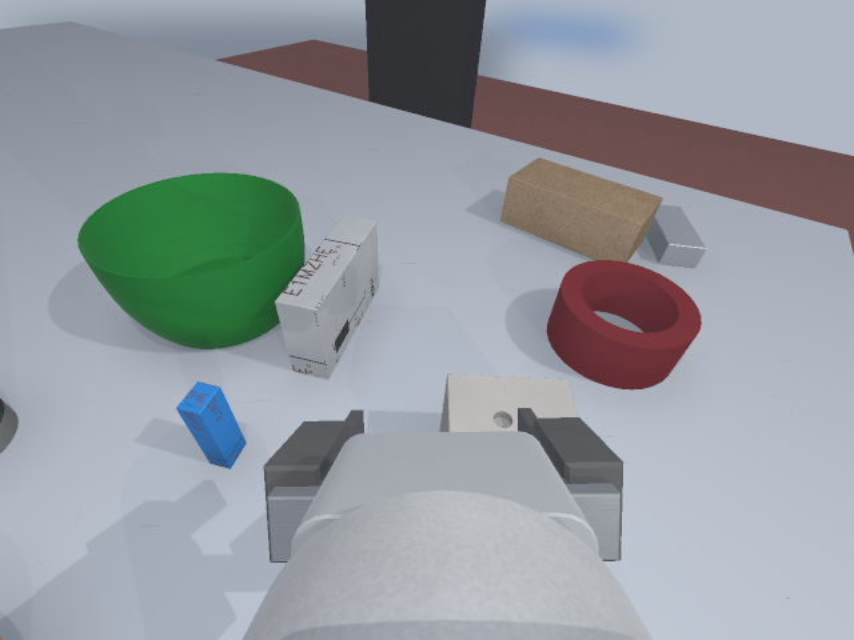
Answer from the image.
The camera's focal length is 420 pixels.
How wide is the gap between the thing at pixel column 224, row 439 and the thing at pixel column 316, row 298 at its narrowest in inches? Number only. 2.6
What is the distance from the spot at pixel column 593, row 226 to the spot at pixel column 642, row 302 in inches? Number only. 4.3
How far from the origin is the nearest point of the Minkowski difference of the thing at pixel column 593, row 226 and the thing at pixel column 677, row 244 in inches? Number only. 0.3
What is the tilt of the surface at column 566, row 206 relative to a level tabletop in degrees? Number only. 89
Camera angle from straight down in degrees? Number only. 46
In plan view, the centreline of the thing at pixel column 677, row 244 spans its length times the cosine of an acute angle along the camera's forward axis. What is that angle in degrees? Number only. 5
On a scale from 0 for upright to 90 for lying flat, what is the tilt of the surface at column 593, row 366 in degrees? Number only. 0
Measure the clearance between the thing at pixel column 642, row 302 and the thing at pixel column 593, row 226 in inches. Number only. 2.4
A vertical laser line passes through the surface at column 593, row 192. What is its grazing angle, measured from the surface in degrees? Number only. 90
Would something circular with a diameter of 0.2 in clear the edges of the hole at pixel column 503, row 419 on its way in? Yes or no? Yes
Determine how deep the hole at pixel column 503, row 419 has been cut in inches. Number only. 0.2
